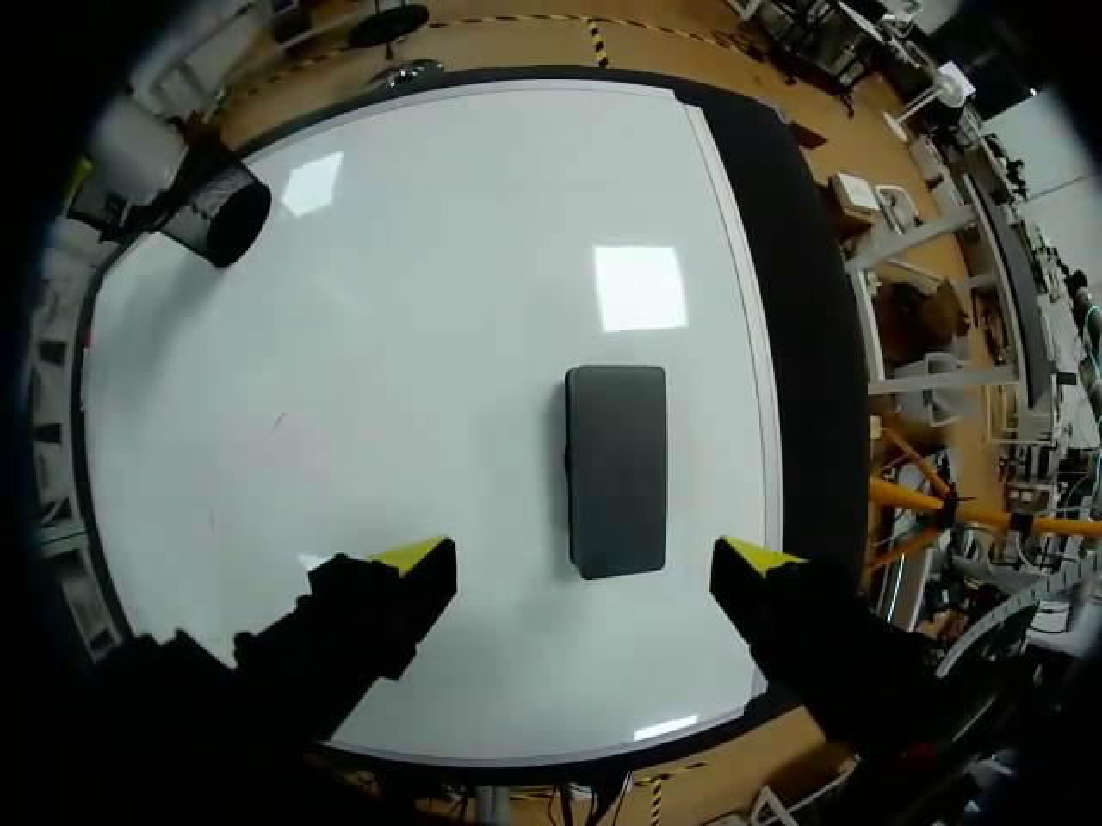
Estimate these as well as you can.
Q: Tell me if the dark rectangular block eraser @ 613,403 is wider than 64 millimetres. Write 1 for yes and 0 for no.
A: 0
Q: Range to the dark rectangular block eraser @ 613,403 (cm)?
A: 17.7 centimetres.
